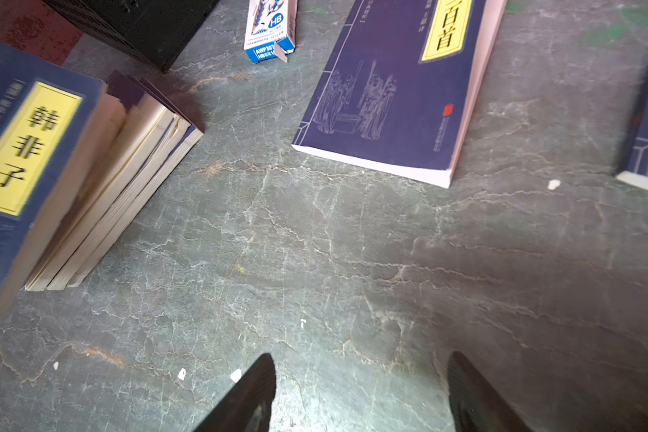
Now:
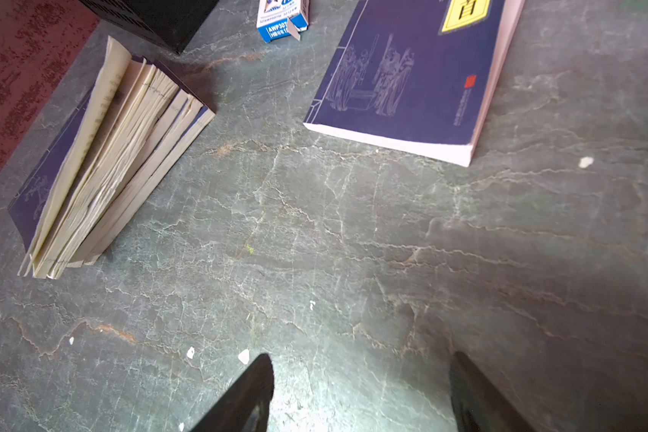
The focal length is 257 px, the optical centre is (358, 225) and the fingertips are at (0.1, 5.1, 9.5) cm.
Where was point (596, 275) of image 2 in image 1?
[564, 289]
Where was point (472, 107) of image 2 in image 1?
[450, 134]
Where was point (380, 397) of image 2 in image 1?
[370, 411]
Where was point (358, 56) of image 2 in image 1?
[343, 80]
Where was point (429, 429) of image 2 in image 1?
out of view
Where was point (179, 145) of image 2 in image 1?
[167, 164]
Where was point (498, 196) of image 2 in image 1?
[476, 216]
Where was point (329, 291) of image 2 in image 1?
[319, 309]
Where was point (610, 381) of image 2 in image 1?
[578, 388]
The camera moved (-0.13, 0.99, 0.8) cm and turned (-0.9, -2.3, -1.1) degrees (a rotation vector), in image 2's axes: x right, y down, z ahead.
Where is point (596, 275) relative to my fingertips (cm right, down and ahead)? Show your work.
Same point in image 1: (564, 289)
Lens distortion: small
Without the rotation = (564, 289) rotated by (0.9, 2.3, 1.1) degrees = (579, 291)
Shift in x = 579 - 596 = -17 px
Pixels from centre = 579 - 358 = 221 px
Depth = (focal length * move right - pixels from centre * move ahead) / shift = (257 * (-0.13) - 221 * 0.8) / (-17) = (-33.41 - 176.8) / (-17) = -210.21 / (-17) = 12.4 cm
Right of the camera = (x - centre x) * depth / focal length = (596 - 358) * 12.4 / 257 = 11.5 cm
Down from the camera = (y - centre y) * depth / focal length = (275 - 225) * 12.4 / 257 = 2.4 cm
Offset = (right, down, depth) - fingertips = (11.5, 2.4, 12.4) - (0.1, 5.1, 9.5) = (11.4, -2.7, 2.9) cm
Is that point where the fingertips would close? no
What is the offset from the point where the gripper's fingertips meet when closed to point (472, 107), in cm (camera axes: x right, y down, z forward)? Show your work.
Same point in image 1: (450, 134)
Lens distortion: small
Without the rotation = (450, 134) rotated by (0.9, 2.3, 1.1) degrees = (464, 130)
Shift in y = 130 - 107 = 23 px
Pixels from centre = 130 - 225 = -95 px
Depth = (focal length * move down - pixels from centre * move ahead) / shift = (257 * 0.99 - (-95) * 0.8) / 23 = (254.43 - (-76)) / 23 = 330.43 / 23 = 14.4 cm
Right of the camera ~ 6.4 cm
Down from the camera ~ -6.1 cm
Offset = (right, down, depth) - fingertips = (6.4, -6.1, 14.4) - (0.1, 5.1, 9.5) = (6.3, -11.2, 4.9) cm
Is that point where the fingertips would close? no
